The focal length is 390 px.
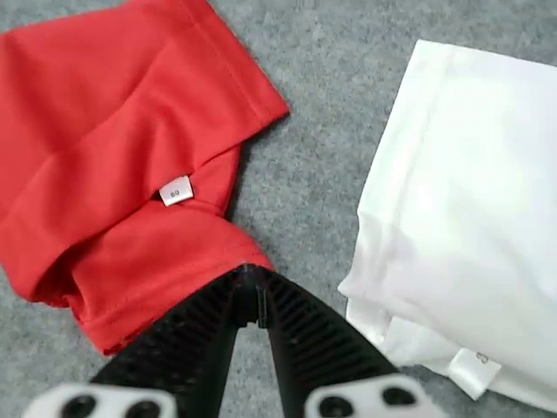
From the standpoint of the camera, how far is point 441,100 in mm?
199

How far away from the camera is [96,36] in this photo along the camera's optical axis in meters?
0.221

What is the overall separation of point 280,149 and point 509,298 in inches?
5.06

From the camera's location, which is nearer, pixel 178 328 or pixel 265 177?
pixel 178 328

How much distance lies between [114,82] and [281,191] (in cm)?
11.0

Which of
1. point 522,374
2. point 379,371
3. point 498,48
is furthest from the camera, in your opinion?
point 498,48

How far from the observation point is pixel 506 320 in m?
0.176

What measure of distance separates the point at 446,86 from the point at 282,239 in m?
0.113

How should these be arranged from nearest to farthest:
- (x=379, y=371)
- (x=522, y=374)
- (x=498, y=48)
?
(x=379, y=371) < (x=522, y=374) < (x=498, y=48)

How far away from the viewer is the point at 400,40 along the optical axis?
0.209 m

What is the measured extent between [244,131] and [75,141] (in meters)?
0.089

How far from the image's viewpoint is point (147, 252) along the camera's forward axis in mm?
191

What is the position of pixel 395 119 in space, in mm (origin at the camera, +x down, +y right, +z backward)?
(-44, 64, -201)

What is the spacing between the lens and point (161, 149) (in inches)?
8.24

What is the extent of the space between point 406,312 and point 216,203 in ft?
0.343

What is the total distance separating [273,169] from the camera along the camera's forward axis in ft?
0.690

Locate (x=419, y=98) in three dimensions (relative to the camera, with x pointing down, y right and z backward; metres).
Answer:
(-0.054, 0.076, -0.201)

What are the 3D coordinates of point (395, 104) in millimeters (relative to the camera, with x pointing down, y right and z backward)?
(-51, 65, -203)

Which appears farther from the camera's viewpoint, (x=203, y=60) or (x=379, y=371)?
(x=203, y=60)

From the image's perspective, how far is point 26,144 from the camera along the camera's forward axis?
0.203m

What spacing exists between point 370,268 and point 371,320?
0.024 meters

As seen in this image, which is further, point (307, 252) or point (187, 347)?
point (307, 252)

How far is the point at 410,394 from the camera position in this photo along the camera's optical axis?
0.076 meters
